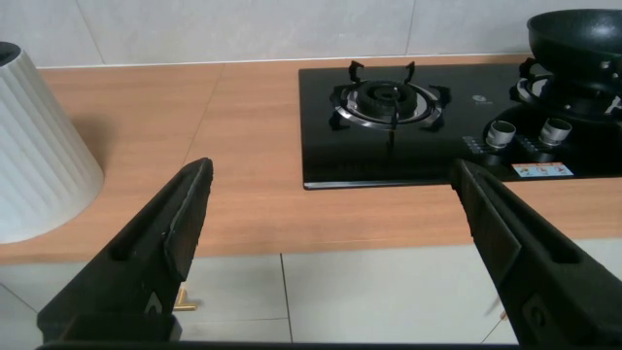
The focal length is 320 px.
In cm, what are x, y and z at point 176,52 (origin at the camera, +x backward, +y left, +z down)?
(-83.4, 35.1, -31.9)

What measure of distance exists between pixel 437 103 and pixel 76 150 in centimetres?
63.1

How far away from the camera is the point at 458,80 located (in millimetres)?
754

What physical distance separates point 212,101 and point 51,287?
0.42 m

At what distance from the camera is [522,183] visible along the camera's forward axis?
1.569 ft

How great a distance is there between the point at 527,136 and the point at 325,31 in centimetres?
53.0

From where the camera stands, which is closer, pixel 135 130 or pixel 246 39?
pixel 135 130

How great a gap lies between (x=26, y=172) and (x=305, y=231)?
1.092 ft

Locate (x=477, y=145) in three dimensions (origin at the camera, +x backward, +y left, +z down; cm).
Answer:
(-55.3, -29.2, -4.9)

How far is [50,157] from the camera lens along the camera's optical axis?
0.38 meters

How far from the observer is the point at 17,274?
0.44 meters

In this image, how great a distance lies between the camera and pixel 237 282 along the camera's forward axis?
0.48 meters

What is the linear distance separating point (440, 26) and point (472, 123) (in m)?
0.38

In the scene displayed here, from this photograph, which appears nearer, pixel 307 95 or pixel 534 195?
pixel 534 195

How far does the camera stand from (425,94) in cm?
68.0

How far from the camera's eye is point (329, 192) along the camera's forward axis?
47.5cm

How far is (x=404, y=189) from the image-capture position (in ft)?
1.57

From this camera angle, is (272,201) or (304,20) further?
(304,20)

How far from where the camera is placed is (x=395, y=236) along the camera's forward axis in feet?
1.38

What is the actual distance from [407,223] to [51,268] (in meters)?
0.49

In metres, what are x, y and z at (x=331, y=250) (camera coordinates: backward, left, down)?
(-0.421, -0.029, 0.102)
